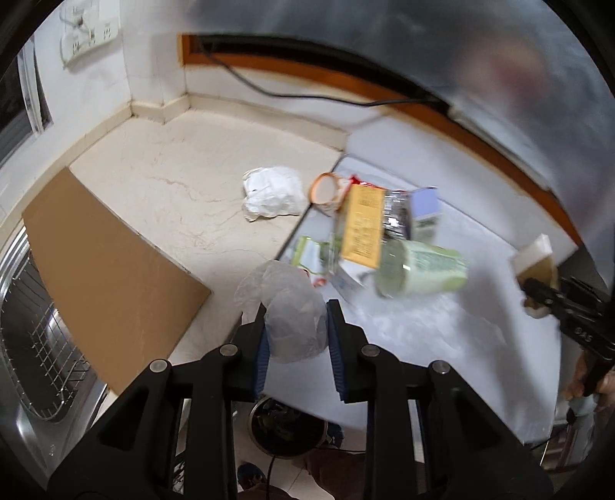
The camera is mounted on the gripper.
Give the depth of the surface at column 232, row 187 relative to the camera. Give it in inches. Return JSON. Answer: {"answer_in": 13.1}
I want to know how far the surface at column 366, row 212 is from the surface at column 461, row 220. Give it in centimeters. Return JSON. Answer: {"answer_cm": 24.9}
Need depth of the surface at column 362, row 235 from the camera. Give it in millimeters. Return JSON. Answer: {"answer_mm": 250}
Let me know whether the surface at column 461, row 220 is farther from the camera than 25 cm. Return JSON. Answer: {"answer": true}
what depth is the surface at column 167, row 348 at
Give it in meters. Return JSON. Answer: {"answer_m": 0.193}
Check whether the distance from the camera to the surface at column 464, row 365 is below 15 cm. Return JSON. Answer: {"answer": false}
